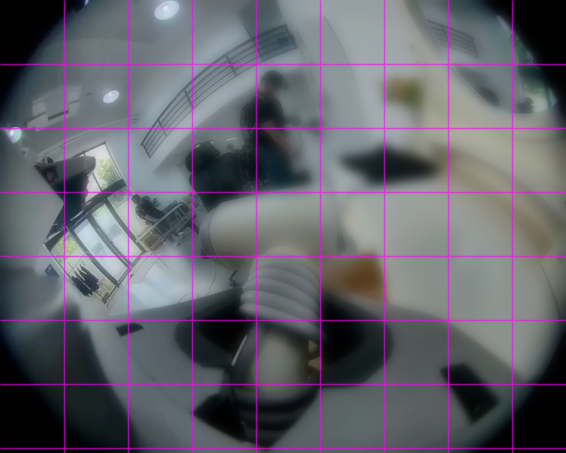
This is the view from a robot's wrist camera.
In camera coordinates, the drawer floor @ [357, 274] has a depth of 0.26 m.
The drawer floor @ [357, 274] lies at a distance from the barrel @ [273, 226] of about 0.26 m.
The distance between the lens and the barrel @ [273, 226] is 0.10 m.
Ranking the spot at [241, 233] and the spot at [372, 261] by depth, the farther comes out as the spot at [372, 261].
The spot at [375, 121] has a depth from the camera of 0.67 m.
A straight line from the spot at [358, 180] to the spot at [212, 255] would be 0.38 m long.
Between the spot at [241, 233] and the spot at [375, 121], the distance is 1.14 m.
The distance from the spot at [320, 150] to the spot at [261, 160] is 0.83 m.
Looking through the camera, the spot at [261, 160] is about 1.58 m away.
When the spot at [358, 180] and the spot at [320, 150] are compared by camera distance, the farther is the spot at [320, 150].
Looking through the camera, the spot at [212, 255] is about 0.11 m away.
